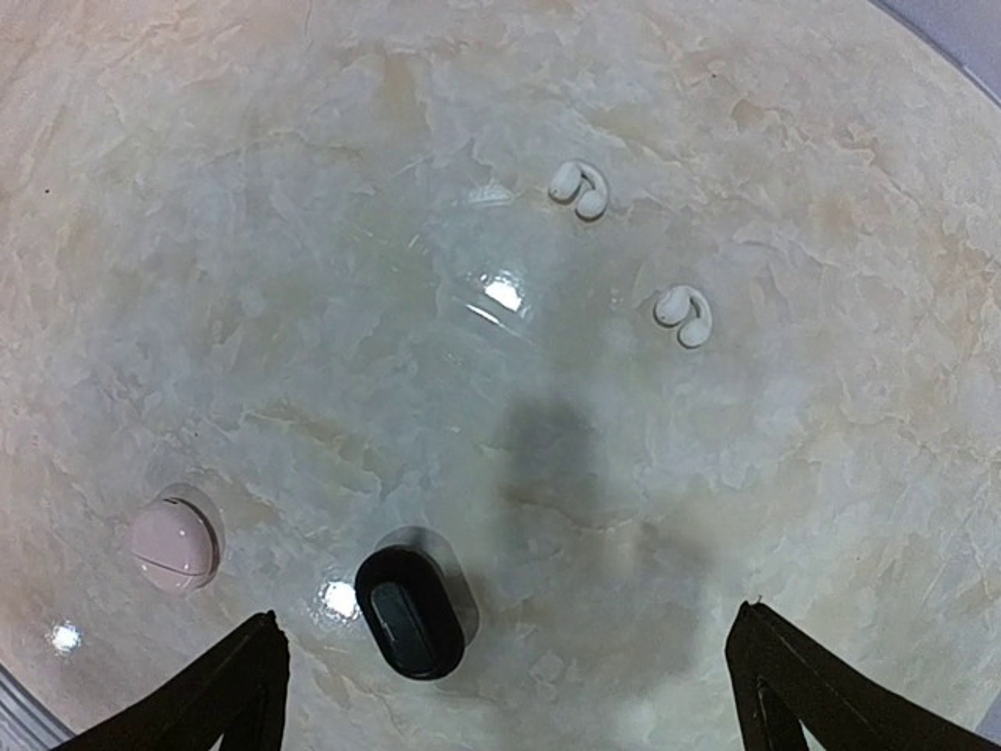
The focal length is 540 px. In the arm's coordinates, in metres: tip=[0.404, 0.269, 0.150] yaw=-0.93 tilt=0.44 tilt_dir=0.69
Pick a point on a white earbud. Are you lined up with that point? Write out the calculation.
White earbud: at (682, 305)
Where the gripper would land: (515, 495)
Error right in the image ≈ 0.077 m
Error up in the image ≈ 0.081 m
Image right, in the arm's axes = (cos(yaw), sin(yaw)) = (cos(-0.93), sin(-0.93)) = (0.598, -0.802)
Image up, in the arm's axes = (-sin(yaw), cos(yaw)) = (0.802, 0.598)
Move = error right × image right + error up × image up = 0.077 × (0.598, -0.802) + 0.081 × (0.802, 0.598) = (0.111, -0.013) m
Goal = tip + move = (0.404, 0.269) + (0.111, -0.013) = (0.515, 0.256) m
Distance to move = √(0.111² + (-0.013)²) = 0.112 m
Lined up (within 0.02 m)? 0.112 ≥ 0.02, so no
